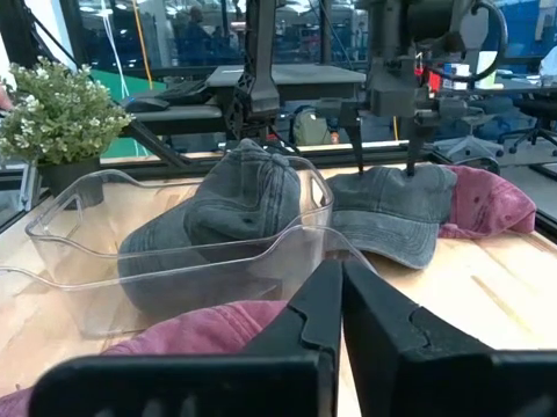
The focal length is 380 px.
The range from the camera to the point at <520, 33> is 3322 mm.
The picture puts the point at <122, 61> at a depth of 3597 mm.
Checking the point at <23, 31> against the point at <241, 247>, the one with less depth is the point at <241, 247>.
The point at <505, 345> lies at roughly 295 mm from the camera.
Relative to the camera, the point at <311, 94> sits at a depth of 1073 mm.
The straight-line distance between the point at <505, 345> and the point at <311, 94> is 899 mm.
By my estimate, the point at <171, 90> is 1270 mm from the camera.
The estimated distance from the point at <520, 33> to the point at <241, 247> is 4147 mm.
